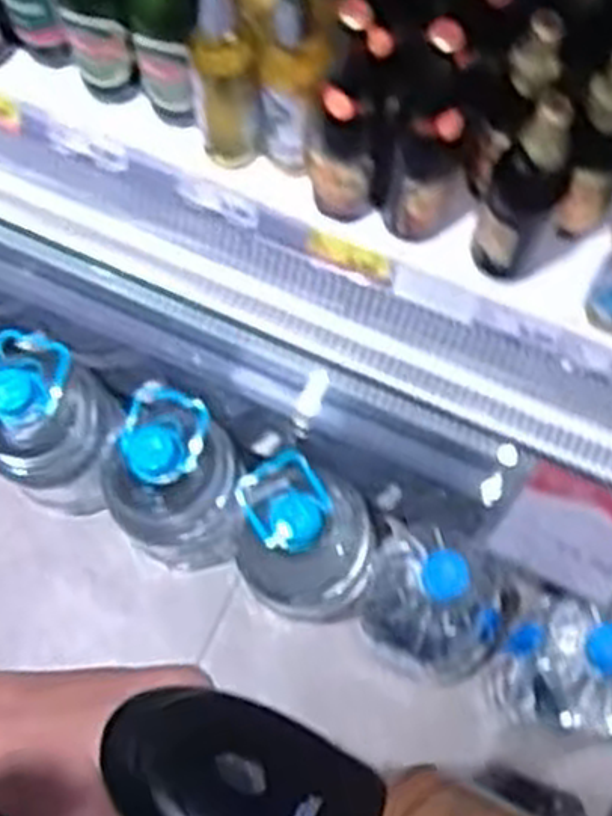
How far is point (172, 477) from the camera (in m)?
1.376
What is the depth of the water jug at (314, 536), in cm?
143.0
